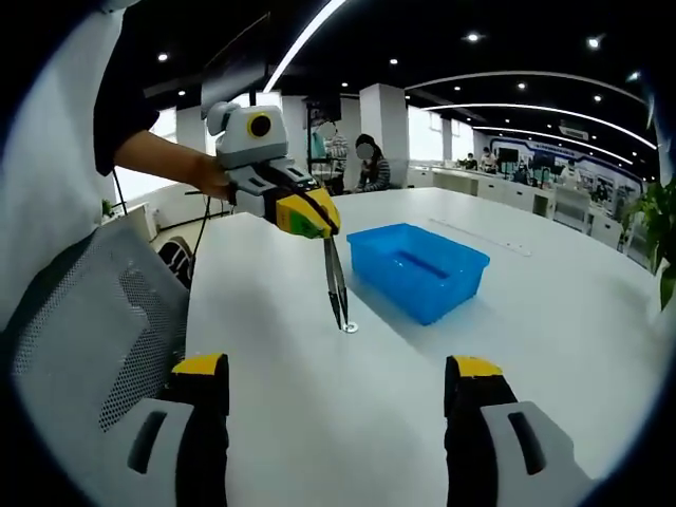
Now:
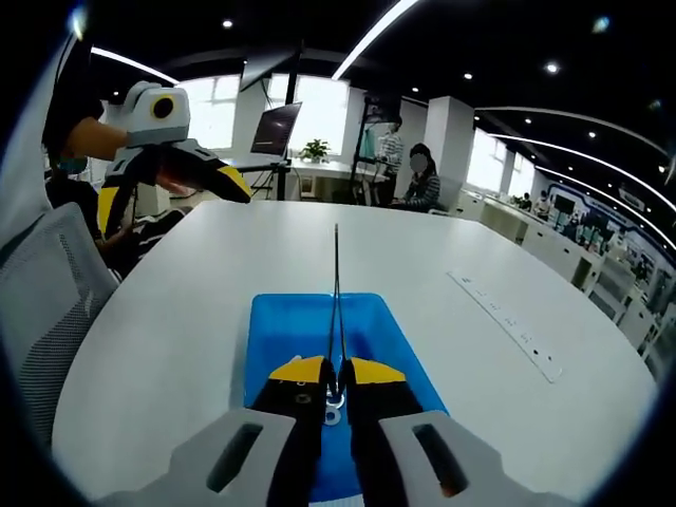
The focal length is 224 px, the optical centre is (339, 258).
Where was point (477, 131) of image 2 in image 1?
[410, 109]
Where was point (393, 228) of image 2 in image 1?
[376, 204]
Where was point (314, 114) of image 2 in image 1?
hidden
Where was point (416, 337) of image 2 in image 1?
hidden
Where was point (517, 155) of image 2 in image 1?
[453, 122]
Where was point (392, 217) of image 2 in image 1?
[369, 197]
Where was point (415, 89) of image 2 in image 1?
[344, 84]
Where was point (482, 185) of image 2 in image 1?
[425, 158]
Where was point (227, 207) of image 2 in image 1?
[234, 220]
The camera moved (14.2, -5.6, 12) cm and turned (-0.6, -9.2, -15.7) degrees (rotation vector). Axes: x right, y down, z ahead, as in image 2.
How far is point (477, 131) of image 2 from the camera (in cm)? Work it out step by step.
Match in image 1: (410, 109)
Lens distortion: too large to triangulate
Estimated depth ≈ 385.3 cm
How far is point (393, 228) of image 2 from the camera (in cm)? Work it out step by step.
Match in image 1: (376, 204)
Lens distortion: small
Corrected for the turn = (376, 204) rotated by (0.6, 9.2, 15.7) degrees = (428, 217)
Disparity in x = 428 - 393 = 35 px
Pixels from centre = 428 - 339 = 89 px
Depth = (focal length × move right - pixels from centre × move ahead) / disparity = (224 × 14.2 - 89 × 12) / 35 = (3180.8 - 1068) / 35 = 2112.8 / 35 = 60.4 cm
